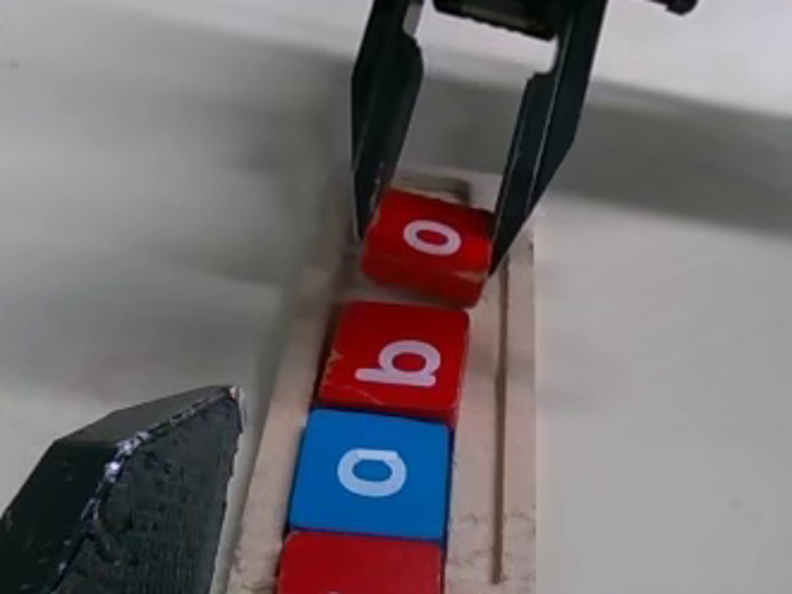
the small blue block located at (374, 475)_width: 3.2 centimeters
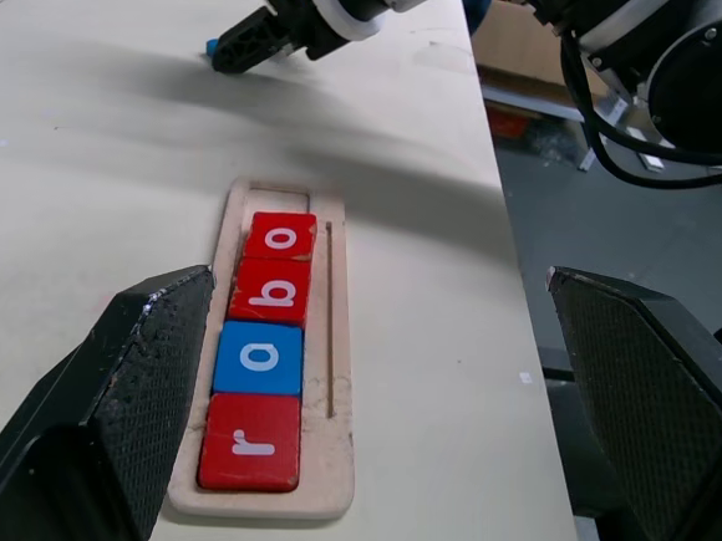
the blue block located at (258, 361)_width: 3.1 centimeters
